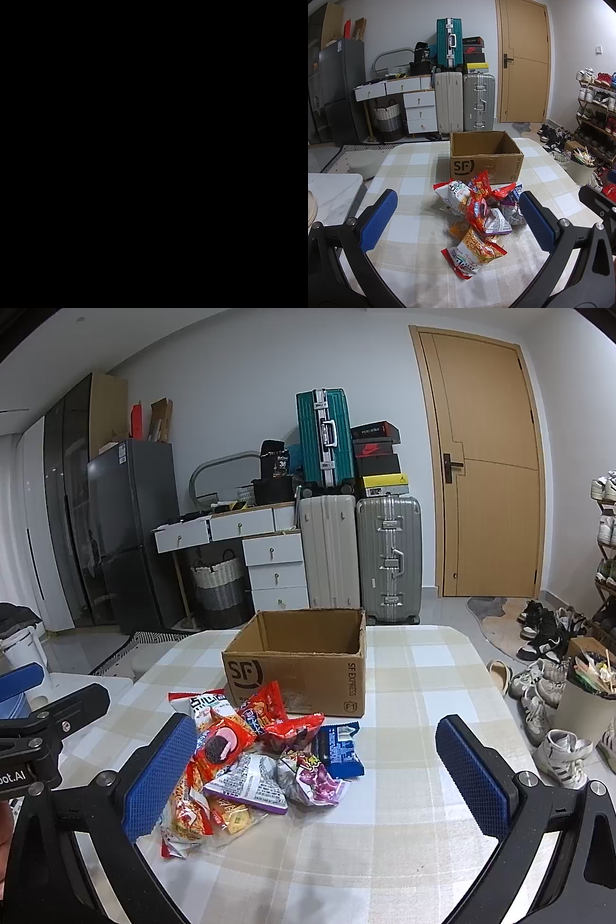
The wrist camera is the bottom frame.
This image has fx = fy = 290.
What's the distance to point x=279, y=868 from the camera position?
About 0.218 m.
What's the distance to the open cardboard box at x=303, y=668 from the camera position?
About 0.406 m.
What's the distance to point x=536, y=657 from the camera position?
About 1.292 m.
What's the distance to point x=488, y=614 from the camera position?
About 1.984 m.
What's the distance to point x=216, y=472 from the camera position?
About 2.281 m.
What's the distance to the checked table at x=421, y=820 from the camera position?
About 0.252 m.
